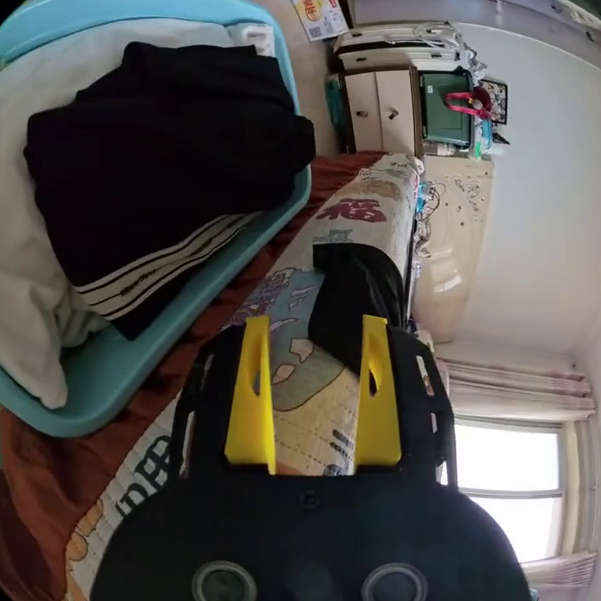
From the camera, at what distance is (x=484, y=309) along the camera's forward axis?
3175mm

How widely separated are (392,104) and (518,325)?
385.8cm

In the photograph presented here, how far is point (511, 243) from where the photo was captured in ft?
8.13

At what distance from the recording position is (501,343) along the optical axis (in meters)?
3.23

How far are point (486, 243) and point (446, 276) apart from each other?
0.78m

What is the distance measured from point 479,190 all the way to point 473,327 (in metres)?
2.30

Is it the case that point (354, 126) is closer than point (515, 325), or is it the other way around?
point (354, 126)

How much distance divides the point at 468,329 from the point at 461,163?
2706 mm

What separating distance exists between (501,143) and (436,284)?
2198mm

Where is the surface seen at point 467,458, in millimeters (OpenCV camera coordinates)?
(2356, 2230, 2397)

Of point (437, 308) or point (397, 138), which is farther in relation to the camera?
point (437, 308)

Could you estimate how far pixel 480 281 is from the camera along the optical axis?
297.6 cm

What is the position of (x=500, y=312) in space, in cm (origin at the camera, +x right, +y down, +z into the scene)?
(325.6, 15.7, 306.5)

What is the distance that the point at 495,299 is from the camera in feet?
9.86

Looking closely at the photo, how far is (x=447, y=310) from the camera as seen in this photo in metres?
3.45

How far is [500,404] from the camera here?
2.59m

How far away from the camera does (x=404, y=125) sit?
5.690 ft

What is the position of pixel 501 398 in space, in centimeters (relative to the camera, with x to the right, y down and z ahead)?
(301.3, 144.2, 259.8)

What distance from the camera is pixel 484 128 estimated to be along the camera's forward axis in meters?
1.66

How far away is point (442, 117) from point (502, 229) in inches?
67.67
